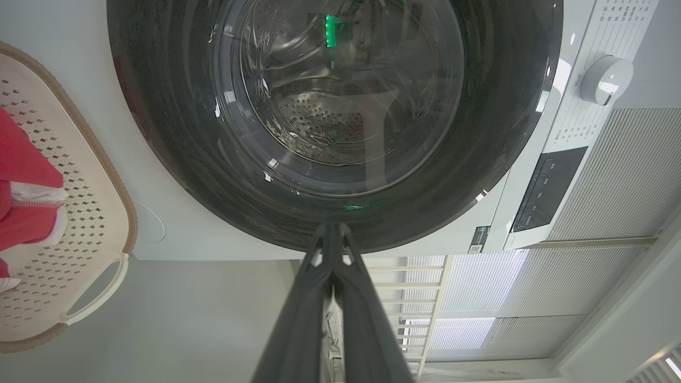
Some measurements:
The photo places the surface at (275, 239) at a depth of 16.6 inches.
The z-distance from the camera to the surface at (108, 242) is 15.6 inches.
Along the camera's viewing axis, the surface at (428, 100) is 13.6 inches out.
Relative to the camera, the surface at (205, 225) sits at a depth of 17.7 inches.
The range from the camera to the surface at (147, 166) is 15.9 inches.
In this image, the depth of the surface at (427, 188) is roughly 15.4 inches.
